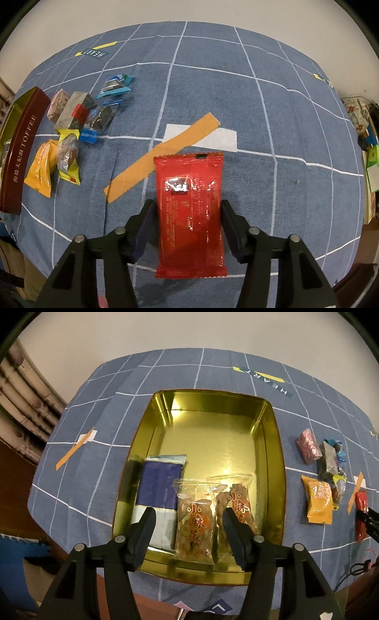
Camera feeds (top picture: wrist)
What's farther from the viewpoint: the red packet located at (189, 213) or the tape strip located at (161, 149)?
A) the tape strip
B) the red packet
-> A) the tape strip
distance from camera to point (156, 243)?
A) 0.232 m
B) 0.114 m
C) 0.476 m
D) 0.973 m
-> B) 0.114 m
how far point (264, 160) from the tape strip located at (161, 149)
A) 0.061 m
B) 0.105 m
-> B) 0.105 m
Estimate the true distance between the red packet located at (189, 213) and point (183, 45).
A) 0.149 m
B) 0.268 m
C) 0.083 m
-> B) 0.268 m
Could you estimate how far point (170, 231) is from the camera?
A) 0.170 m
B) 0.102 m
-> B) 0.102 m
